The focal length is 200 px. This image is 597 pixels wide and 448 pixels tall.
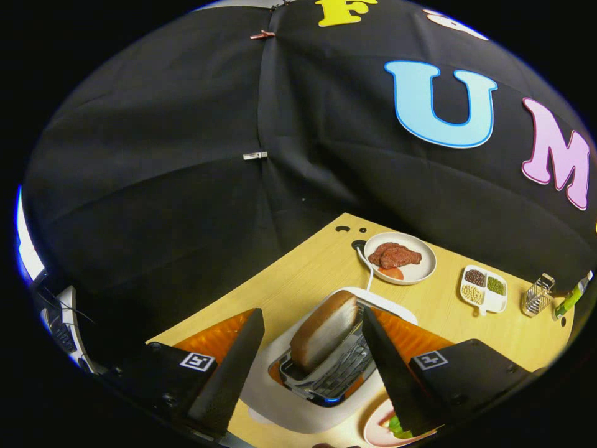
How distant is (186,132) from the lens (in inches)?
20.03

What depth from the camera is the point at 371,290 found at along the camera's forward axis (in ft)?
1.360

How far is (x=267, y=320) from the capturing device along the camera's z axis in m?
0.372

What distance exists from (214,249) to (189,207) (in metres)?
0.213

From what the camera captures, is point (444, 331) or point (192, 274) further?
point (192, 274)

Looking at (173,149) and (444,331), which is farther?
(173,149)

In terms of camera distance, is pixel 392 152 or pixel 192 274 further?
pixel 192 274

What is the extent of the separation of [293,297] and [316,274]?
0.303 ft

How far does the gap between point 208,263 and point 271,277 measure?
0.371 m

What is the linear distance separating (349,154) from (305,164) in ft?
0.601

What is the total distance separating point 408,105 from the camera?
0.428 m

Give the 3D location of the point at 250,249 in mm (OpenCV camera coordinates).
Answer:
(-210, 123, 862)

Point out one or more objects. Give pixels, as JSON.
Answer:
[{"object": "greens", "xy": [396, 425]}, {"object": "toaster", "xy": [312, 399]}]

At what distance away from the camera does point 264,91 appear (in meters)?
0.623

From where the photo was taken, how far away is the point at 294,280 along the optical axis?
473 mm

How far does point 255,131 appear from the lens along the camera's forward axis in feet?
2.264

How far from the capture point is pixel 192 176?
0.587m

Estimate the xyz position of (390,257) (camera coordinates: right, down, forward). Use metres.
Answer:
(0.236, 0.097, 0.478)
